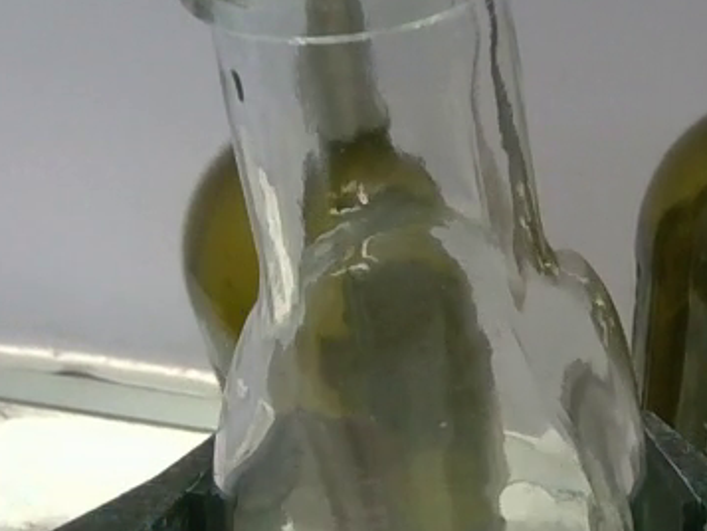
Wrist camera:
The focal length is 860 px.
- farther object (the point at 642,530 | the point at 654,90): The point at 654,90.
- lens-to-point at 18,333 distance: 50 cm.
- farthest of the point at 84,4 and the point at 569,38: The point at 84,4.
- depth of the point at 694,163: 19 cm.
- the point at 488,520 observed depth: 10 cm.
